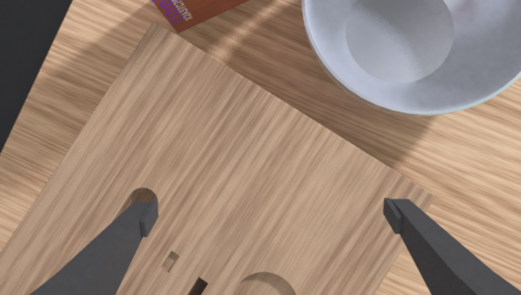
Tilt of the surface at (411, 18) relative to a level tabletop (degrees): 0 deg
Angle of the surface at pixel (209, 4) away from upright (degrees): 0 deg
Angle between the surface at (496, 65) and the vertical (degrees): 25 deg
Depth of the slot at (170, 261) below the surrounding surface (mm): 4 millimetres
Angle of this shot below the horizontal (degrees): 83 deg
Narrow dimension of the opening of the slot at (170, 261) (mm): 5 millimetres
